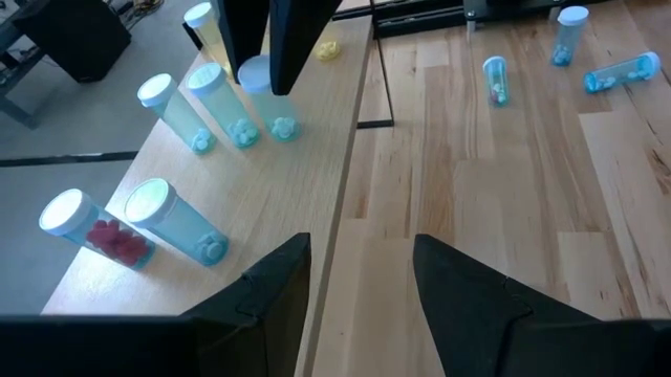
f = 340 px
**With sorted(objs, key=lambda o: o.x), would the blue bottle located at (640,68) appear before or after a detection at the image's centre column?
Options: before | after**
after

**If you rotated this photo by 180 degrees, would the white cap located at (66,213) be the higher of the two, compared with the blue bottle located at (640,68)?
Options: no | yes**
yes

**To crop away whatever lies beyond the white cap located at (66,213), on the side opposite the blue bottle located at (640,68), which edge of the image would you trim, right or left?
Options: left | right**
left

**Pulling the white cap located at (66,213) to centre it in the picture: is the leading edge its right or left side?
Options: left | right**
right

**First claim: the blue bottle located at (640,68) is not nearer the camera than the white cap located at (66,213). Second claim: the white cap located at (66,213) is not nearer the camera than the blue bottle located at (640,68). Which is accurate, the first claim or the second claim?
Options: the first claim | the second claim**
the first claim

